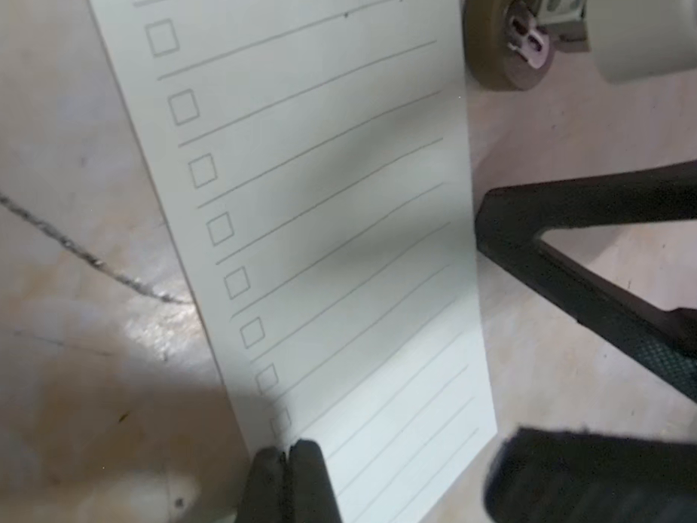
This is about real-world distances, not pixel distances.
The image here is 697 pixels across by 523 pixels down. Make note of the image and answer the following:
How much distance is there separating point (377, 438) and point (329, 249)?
0.155ft

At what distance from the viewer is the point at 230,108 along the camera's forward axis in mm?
78

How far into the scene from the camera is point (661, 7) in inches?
3.66

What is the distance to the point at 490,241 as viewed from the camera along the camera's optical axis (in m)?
0.13

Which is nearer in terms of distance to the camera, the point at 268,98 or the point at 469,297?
the point at 268,98

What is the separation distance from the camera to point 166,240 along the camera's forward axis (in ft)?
0.25

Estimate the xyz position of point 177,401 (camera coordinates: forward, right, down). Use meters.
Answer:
(0.084, -0.029, 0.021)

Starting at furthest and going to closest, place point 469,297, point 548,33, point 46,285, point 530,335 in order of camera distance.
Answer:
point 530,335, point 469,297, point 548,33, point 46,285

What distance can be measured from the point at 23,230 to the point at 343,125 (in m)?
0.06

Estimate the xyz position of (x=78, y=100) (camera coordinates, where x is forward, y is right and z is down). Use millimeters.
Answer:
(62, -36, -20)

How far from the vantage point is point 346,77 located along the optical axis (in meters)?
0.09

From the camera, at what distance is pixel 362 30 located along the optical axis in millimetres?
92

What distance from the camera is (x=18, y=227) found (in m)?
0.06

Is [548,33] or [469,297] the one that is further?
[469,297]

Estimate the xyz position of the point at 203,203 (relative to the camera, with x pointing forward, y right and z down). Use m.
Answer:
(0.079, -0.024, -0.009)

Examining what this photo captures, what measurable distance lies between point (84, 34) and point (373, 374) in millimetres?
86

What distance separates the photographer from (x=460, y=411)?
14.5 cm

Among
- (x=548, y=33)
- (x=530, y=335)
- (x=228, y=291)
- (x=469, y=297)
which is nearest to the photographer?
(x=228, y=291)

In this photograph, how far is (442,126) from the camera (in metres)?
0.11

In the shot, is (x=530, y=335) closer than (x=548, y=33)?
No

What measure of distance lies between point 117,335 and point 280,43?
0.168ft

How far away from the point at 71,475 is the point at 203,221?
41 millimetres

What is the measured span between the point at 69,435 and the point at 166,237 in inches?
1.21
